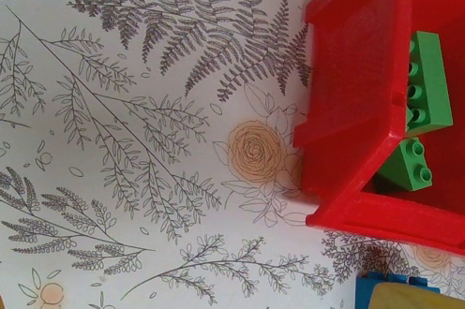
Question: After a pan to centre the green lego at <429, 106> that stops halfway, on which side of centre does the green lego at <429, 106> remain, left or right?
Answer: right

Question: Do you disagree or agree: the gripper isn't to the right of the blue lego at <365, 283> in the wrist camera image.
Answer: agree

